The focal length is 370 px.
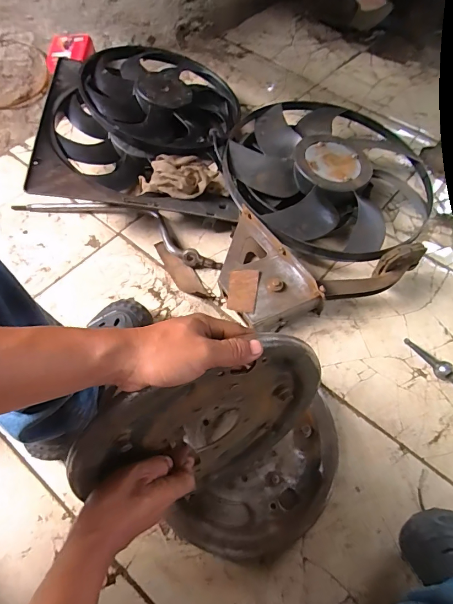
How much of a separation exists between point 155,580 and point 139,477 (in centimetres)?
26.5

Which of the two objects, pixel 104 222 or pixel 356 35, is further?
pixel 356 35

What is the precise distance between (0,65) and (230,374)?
1.178 m

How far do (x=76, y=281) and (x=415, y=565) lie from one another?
70.1 cm

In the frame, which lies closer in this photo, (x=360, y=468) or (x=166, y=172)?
(x=360, y=468)

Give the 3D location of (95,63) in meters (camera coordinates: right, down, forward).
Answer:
(-0.297, -0.539, 0.828)

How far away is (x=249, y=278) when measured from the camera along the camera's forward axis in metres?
0.669

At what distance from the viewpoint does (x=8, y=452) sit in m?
0.568

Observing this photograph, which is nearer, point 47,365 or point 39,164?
point 47,365

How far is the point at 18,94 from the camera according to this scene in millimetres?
992

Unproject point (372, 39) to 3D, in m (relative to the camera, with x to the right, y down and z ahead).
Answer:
(0.439, -0.786, 1.102)

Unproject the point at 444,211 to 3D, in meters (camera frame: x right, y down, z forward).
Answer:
(0.488, -0.202, 0.821)

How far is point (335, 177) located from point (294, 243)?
17.7 centimetres

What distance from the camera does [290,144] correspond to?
0.792 m

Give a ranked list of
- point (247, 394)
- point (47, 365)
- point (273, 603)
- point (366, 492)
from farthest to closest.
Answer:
1. point (366, 492)
2. point (273, 603)
3. point (247, 394)
4. point (47, 365)

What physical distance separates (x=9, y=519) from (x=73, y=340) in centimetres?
43.0

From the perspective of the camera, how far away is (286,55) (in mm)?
1067

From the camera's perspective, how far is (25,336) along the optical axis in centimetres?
25.7

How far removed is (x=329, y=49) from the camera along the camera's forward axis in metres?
1.088

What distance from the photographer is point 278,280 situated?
659mm

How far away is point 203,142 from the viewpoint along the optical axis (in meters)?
0.819

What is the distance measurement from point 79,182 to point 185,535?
61.8 cm

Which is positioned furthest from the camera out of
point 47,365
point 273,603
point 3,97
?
point 3,97
